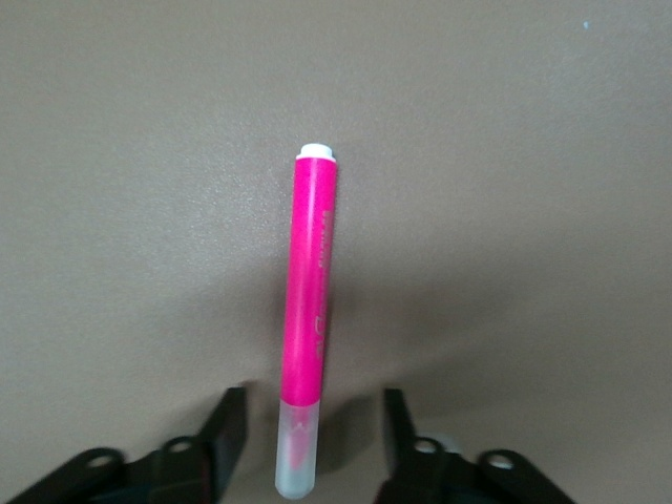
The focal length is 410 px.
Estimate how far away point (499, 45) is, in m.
0.157
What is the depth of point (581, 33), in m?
0.158
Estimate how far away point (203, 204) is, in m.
0.154
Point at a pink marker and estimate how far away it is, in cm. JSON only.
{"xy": [316, 168], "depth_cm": 14.0}
